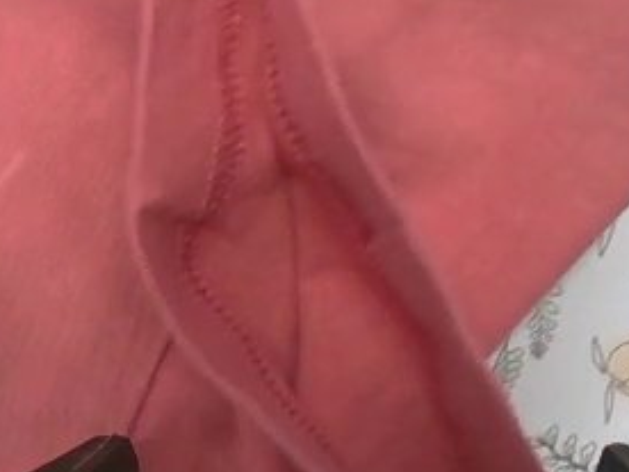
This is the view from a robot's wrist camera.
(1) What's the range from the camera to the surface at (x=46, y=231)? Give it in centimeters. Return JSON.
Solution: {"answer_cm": 15.9}
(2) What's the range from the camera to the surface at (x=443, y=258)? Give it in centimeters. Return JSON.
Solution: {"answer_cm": 16.1}
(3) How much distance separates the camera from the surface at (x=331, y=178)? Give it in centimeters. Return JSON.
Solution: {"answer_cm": 15.1}
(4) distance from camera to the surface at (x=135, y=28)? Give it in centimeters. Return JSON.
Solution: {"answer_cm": 16.1}
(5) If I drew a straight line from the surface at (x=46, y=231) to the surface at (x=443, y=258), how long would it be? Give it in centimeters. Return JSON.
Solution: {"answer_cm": 7.0}
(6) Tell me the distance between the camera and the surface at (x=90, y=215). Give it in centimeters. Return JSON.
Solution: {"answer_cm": 16.1}
